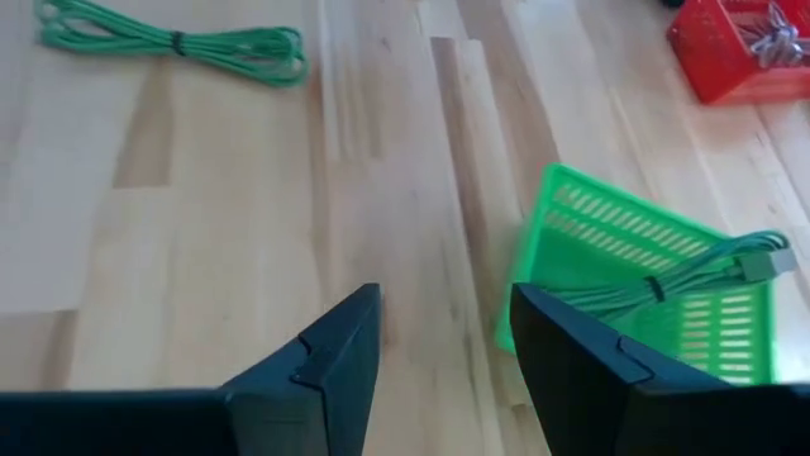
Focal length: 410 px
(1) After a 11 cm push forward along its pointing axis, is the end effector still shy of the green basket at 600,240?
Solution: Yes.
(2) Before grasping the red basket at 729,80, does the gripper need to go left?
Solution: No.
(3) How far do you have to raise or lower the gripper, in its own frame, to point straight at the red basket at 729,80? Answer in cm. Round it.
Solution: Up: 5 cm.
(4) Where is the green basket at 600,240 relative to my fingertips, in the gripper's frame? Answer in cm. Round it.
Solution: Right: 12 cm, then down: 5 cm, then forward: 16 cm.
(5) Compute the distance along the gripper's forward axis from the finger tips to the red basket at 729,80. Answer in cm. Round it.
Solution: 27 cm.
